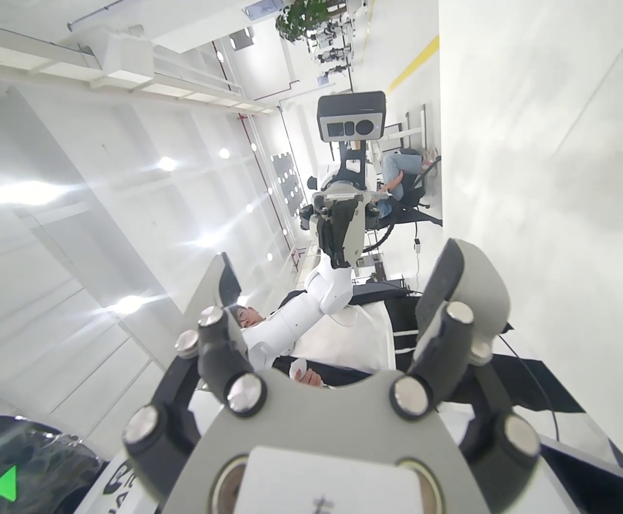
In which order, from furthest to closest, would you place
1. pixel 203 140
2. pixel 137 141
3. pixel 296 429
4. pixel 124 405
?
1. pixel 203 140
2. pixel 137 141
3. pixel 124 405
4. pixel 296 429

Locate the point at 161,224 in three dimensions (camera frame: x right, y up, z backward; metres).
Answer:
(-3.406, 0.321, -4.355)

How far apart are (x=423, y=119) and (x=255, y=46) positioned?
6070 mm

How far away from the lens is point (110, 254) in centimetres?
385.3

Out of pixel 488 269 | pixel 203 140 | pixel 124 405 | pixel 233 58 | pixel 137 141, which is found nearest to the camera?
pixel 488 269

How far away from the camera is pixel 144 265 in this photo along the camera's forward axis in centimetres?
402.0

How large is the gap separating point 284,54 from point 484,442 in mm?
7978

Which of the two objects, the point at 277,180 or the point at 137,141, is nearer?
the point at 137,141

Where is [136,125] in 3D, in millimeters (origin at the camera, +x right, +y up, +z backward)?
(-3865, 2282, -4308)

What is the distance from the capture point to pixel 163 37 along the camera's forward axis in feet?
13.069

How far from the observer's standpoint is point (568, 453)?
33.4cm

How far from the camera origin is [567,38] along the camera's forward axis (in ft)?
0.586

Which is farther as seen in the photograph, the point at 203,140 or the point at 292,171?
the point at 292,171

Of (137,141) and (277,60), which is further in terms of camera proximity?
(277,60)

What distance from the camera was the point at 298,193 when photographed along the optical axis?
285.85 inches

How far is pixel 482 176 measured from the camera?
0.331 metres

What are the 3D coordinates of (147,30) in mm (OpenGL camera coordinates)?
(-3290, 3775, -3869)

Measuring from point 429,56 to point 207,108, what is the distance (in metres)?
5.902

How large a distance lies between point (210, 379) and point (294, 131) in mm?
7678

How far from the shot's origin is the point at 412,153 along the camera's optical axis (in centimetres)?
268.8

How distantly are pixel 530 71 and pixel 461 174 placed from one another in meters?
0.184

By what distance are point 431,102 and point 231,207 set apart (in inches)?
204.63

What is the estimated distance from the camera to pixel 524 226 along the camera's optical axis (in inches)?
10.27
